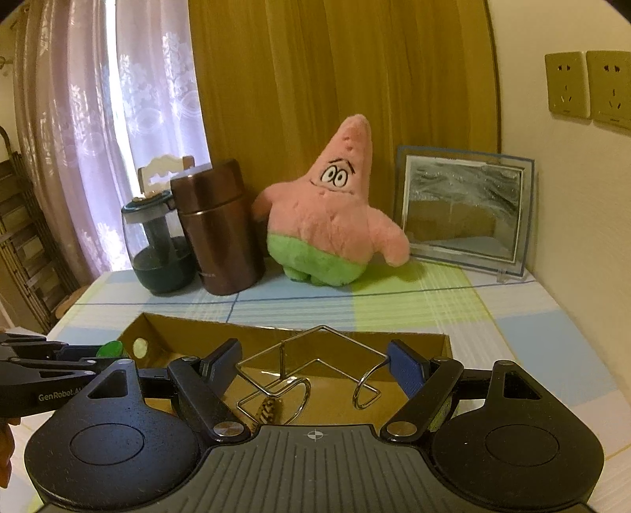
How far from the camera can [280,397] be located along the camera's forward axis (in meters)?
0.265

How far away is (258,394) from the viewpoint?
0.271m

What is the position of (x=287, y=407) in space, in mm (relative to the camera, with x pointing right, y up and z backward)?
(-25, -125, -255)

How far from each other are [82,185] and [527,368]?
1.955 metres

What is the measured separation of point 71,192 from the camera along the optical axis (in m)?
1.271

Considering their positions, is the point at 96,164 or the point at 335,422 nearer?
the point at 335,422

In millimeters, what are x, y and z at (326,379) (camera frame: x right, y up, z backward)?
(12, -105, -278)

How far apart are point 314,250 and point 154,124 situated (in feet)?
4.224

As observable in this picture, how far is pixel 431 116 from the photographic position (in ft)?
1.301

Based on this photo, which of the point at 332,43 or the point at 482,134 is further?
the point at 482,134

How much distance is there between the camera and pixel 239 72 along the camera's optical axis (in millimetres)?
374

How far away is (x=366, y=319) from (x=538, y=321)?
8.92 inches

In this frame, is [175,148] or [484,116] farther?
[175,148]

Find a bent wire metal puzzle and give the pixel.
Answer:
(312, 367)

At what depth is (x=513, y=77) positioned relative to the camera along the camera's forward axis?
0.306m

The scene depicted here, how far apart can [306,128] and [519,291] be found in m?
0.398

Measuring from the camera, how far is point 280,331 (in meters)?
0.264

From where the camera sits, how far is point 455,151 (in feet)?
1.231
